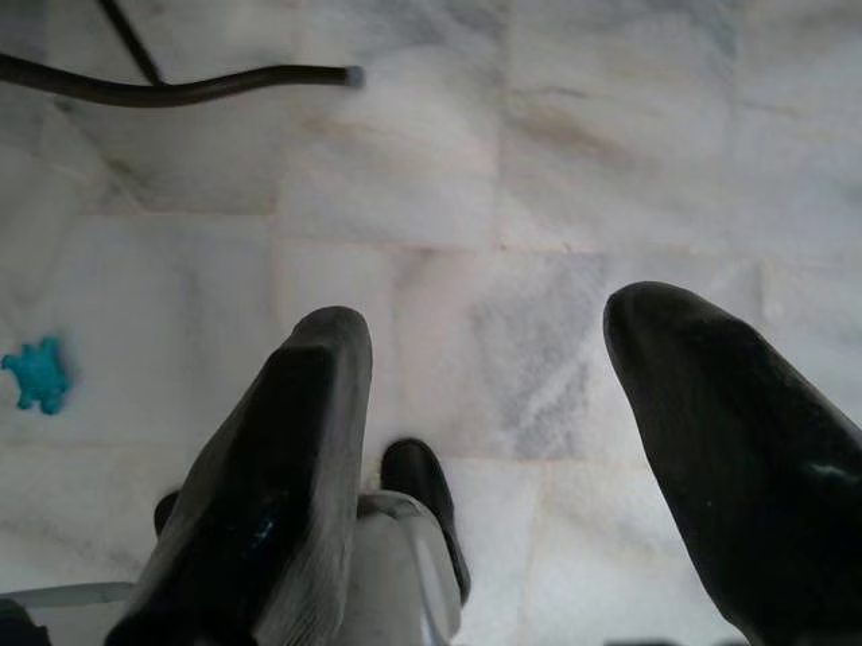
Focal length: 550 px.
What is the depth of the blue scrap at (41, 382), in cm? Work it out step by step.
Real size ≈ 9.3 cm
Edges: (27, 343), (53, 414)
Size in pixels = sqrt((53 - 27)^2 + (414 - 343)^2) = 76 px
Distance from the camera = focal length * real size / size in pixels = 550 * 9.3 / 76 = 67.3 cm
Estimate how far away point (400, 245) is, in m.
0.67
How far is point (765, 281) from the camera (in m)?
0.65
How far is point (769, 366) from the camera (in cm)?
6.6
